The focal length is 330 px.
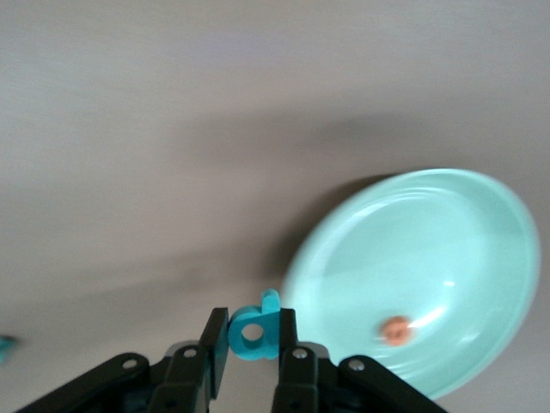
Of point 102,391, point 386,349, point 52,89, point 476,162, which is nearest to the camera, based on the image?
point 102,391

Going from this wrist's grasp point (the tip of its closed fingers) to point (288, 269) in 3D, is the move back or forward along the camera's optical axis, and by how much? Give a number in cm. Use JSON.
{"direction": "forward", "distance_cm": 7.8}

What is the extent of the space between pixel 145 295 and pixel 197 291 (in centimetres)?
3.5

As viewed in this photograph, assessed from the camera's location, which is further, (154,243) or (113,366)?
(154,243)

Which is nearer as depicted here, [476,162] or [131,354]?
[131,354]

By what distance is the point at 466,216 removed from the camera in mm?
247

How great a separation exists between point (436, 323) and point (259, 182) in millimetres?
194

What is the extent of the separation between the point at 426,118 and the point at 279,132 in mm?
104

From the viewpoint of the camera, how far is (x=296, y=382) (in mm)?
99

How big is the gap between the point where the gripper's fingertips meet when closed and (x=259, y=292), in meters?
0.080

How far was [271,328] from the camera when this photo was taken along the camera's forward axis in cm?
15.1

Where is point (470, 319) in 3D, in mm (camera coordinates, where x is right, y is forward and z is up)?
(162, 277, -94)

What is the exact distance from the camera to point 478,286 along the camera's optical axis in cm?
27.0

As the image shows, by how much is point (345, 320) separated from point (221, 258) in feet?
0.360

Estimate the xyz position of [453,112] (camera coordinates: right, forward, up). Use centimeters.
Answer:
(12.3, 23.1, 6.7)

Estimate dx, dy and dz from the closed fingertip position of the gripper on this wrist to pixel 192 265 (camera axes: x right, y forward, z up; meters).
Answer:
(-0.048, 0.064, 0.020)

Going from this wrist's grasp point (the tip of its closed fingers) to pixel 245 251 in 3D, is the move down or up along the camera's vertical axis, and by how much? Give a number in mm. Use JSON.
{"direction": "up", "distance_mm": 29}

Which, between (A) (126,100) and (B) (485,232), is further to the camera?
(B) (485,232)

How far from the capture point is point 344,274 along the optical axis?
245 millimetres

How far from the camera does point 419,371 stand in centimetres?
28.1

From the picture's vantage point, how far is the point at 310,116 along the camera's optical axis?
0.214m

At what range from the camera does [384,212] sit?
0.235 metres

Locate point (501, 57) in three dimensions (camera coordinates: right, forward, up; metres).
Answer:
(0.154, 0.226, 0.103)

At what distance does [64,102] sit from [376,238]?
0.216 metres

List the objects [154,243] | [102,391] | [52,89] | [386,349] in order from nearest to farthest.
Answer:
1. [102,391]
2. [52,89]
3. [154,243]
4. [386,349]

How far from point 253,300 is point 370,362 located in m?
0.144

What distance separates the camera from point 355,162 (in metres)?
0.228
